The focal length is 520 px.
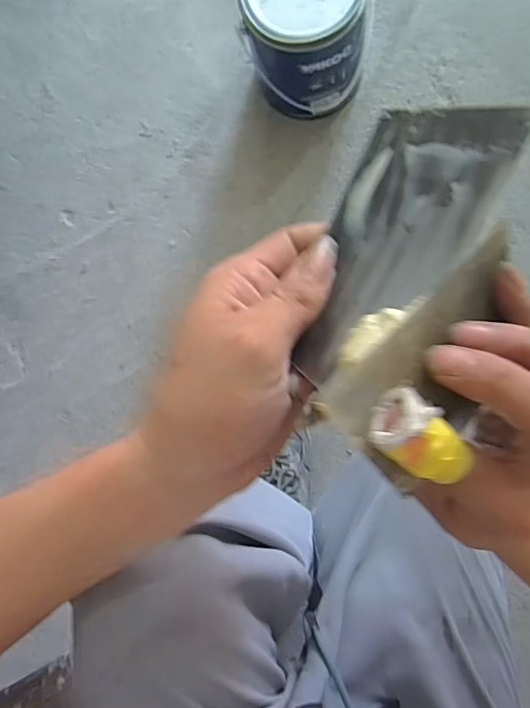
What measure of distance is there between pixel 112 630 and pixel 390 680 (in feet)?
0.864

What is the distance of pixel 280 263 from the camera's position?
24.1 cm

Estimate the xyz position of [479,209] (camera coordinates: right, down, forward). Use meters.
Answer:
(0.084, -0.056, 0.207)

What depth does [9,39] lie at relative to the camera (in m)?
0.838

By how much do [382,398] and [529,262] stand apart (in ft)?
2.085

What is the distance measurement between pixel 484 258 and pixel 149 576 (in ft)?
0.752

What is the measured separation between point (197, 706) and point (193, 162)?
2.274ft

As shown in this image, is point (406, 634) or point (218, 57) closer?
point (406, 634)

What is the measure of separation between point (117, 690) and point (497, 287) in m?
0.269

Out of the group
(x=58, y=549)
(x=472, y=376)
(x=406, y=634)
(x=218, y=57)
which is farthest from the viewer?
(x=218, y=57)

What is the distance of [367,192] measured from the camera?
0.801ft

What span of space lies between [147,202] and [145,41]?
0.236 meters

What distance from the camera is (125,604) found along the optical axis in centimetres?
27.1

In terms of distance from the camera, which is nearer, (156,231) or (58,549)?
(58,549)

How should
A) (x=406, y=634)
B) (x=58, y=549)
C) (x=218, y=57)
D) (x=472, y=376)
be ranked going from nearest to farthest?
(x=472, y=376) → (x=58, y=549) → (x=406, y=634) → (x=218, y=57)

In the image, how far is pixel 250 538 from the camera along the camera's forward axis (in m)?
0.357

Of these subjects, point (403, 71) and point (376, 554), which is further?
point (403, 71)

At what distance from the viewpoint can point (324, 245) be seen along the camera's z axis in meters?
0.242

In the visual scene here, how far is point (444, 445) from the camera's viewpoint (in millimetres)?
178

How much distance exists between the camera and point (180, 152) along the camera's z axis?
793 millimetres

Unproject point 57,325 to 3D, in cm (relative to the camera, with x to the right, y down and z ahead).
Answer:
(-30.0, -3.7, 78.8)

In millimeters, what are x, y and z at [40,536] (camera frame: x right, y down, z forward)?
(-99, 81, 231)

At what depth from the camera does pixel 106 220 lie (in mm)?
794
